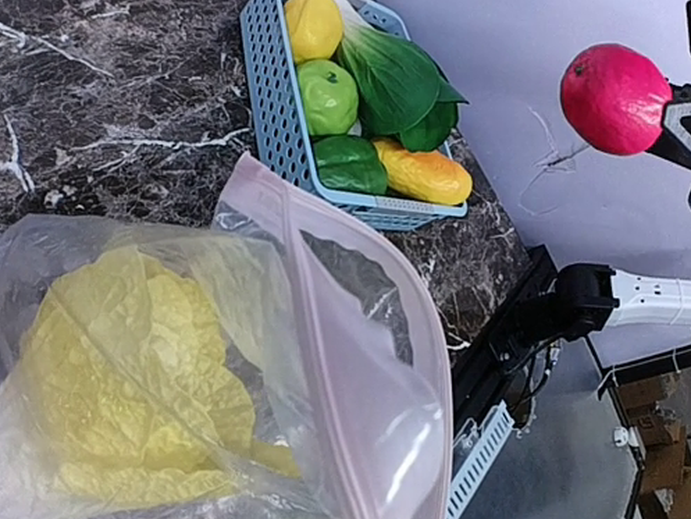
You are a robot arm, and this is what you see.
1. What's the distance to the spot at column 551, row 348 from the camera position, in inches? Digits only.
26.0
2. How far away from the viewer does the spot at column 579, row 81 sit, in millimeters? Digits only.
271
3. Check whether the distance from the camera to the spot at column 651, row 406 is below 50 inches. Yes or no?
no
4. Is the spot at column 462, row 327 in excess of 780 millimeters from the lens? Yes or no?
no
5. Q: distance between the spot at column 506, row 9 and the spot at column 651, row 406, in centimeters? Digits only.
300.7
